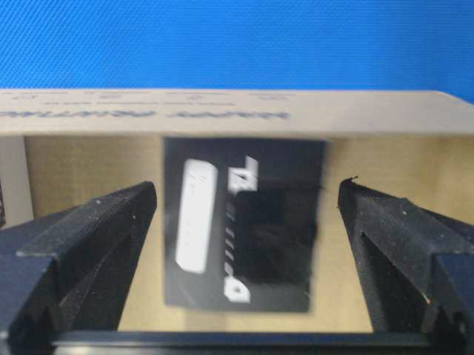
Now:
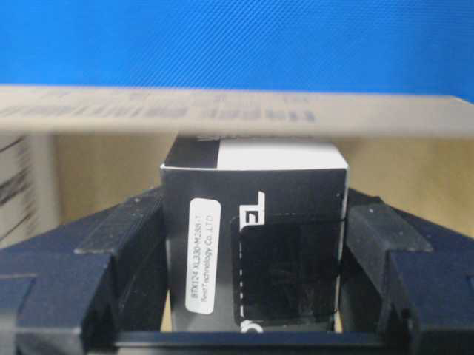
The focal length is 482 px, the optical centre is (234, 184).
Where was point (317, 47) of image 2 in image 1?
[295, 43]
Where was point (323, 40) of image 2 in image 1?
[300, 35]
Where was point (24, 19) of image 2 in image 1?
out of view
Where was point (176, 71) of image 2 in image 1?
[152, 71]
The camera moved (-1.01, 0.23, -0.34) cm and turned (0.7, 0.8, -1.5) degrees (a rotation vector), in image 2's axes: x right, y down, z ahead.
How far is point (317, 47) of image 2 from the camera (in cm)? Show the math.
In image 1: (295, 43)
Lens distortion: small
Corrected for the turn = (295, 43) rotated by (-0.7, -0.8, 1.5) degrees = (292, 51)
Shift in x = 292 - 317 = -25 px
Pixels from centre = 292 - 234 = 58 px
Depth = (focal length * move right - pixels from centre * move ahead) / shift = (482 * (-1.01) - 58 * (-0.34)) / (-25) = (-486.82 - (-19.72)) / (-25) = -467.1 / (-25) = 18.7 cm
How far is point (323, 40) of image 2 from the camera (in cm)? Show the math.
In image 1: (300, 35)
Lens distortion: small
Corrected for the turn = (300, 35) rotated by (-0.7, -0.8, 1.5) degrees = (297, 43)
Shift in x = 297 - 323 = -26 px
Pixels from centre = 297 - 234 = 63 px
Depth = (focal length * move right - pixels from centre * move ahead) / shift = (482 * (-1.01) - 63 * (-0.34)) / (-26) = (-486.82 - (-21.42)) / (-26) = -465.4 / (-26) = 17.9 cm
